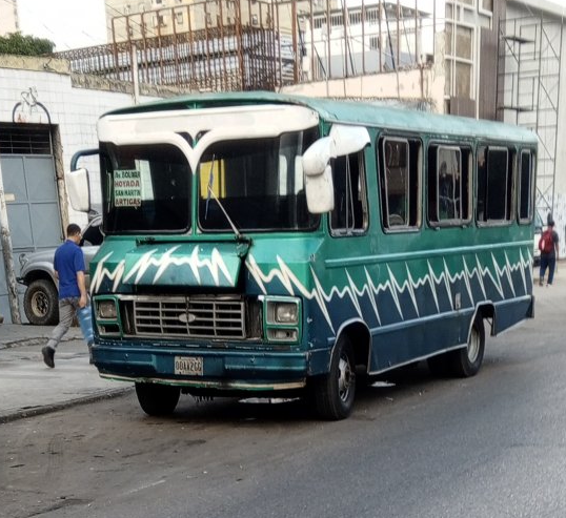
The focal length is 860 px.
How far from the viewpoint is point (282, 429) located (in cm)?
792

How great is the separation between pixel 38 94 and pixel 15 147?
4.18 feet

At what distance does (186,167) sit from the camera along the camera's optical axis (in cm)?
796

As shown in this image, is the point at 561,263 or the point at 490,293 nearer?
the point at 490,293

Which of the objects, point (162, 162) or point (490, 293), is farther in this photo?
point (490, 293)

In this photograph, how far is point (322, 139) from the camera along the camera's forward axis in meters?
7.39

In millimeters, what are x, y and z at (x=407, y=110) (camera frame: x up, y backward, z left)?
(1672, -9634, -1405)

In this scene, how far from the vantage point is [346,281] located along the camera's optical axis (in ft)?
26.5

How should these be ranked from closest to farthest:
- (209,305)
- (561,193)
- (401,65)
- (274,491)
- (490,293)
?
(274,491) < (209,305) < (490,293) < (401,65) < (561,193)

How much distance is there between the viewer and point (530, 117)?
34.2 metres

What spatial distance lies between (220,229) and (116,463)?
2261mm

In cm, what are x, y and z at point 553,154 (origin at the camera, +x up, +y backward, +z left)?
(416, -3420, -1081)

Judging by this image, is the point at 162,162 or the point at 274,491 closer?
the point at 274,491

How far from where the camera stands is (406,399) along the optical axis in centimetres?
929

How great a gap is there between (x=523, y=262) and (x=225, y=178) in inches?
232

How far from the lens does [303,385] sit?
7.59 meters

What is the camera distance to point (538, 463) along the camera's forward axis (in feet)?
21.3

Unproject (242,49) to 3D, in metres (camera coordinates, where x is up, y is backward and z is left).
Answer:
(8.04, -32.71, 1.55)

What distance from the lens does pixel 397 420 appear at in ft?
26.8

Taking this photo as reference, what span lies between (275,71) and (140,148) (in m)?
26.3

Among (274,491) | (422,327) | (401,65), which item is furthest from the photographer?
(401,65)

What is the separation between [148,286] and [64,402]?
2408 mm

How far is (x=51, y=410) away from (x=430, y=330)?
14.0 ft
